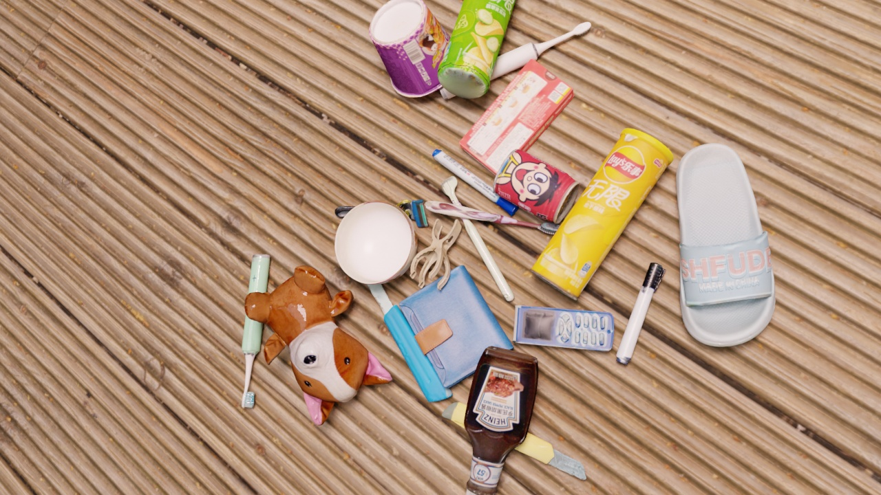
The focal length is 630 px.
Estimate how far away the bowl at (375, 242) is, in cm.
86.3
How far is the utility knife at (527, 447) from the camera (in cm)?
79.2
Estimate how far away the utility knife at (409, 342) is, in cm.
85.5
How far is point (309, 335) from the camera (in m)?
0.78
